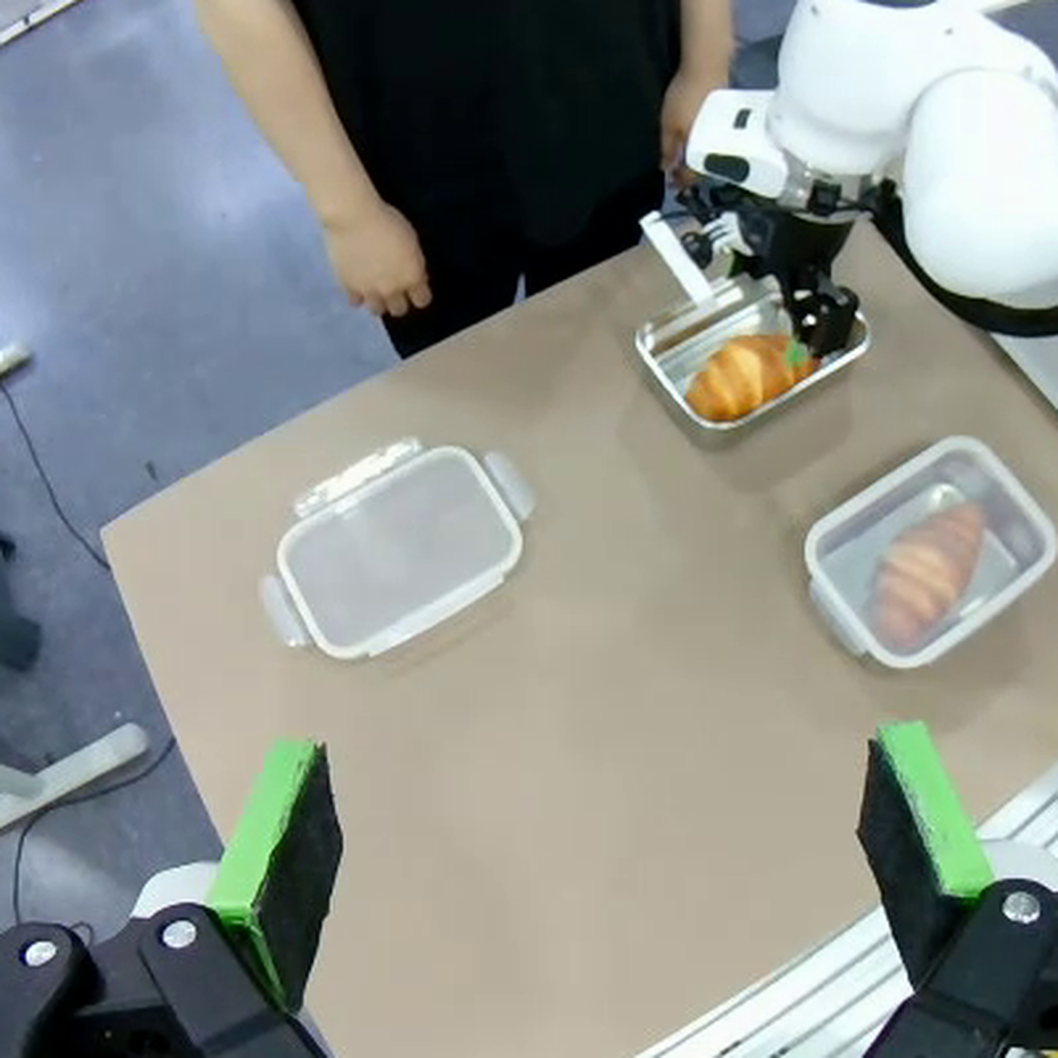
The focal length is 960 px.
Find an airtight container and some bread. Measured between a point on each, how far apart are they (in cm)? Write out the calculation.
Airtight container: at (932, 552), depth ~ 73.7 cm
Bread: at (740, 373), depth ~ 78.5 cm
Gap in the image plane ~ 21.1 cm
Depth gap = 78.5 - 73.7 = 4.8 cm
Distance = sqrt(gap in the image plane**2 + depth gap**2) = sqrt(21.1**2 + 4.8**2) = 21.6 cm
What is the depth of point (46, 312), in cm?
200.9
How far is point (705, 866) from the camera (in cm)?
66.1
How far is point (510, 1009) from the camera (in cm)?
61.6
